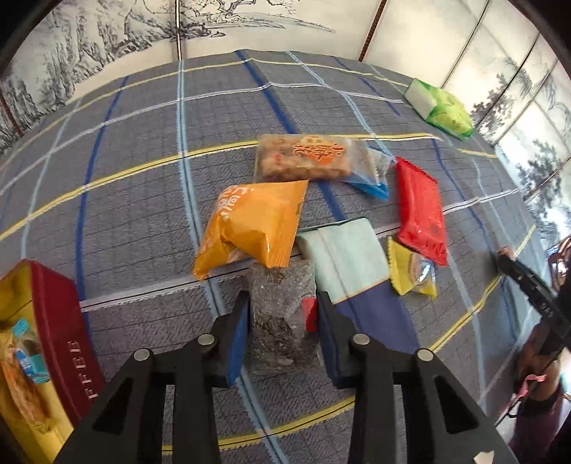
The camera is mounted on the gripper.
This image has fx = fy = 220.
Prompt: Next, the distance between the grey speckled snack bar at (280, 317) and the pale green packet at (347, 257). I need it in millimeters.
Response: Just about 58 mm.

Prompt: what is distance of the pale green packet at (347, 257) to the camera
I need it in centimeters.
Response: 13.3 cm.

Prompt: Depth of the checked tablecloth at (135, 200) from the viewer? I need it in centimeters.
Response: Roughly 14.3 cm from the viewpoint.

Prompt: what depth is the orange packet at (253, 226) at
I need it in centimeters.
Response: Roughly 10.8 cm.

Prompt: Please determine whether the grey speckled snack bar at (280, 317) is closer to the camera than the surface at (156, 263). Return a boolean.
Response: true

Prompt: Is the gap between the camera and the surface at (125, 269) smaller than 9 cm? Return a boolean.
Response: false

